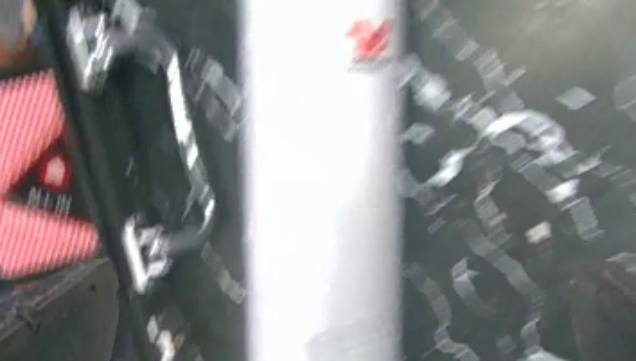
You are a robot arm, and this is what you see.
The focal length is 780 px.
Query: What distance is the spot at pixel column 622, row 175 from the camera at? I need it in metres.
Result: about 0.321 metres
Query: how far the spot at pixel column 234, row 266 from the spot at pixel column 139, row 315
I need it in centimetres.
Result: about 5.1 centimetres
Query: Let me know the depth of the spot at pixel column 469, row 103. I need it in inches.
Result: about 13.3 inches
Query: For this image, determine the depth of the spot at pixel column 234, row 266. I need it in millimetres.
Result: about 382 millimetres
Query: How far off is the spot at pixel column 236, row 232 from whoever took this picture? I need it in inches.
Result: about 14.9 inches
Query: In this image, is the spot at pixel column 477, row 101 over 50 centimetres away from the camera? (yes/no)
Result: no
